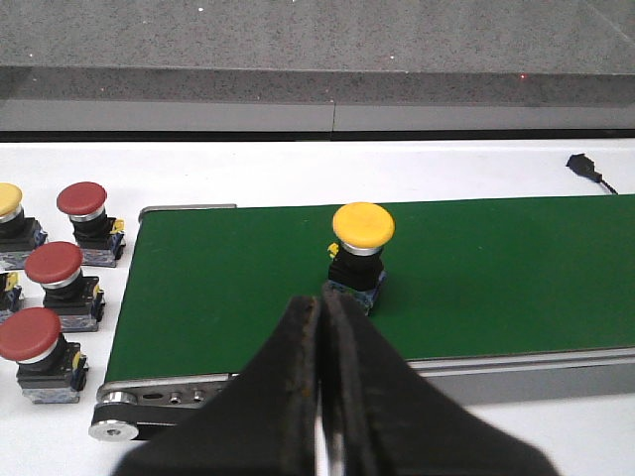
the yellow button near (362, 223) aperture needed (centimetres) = 3.9
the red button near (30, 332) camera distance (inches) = 12.3
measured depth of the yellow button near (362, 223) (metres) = 0.302
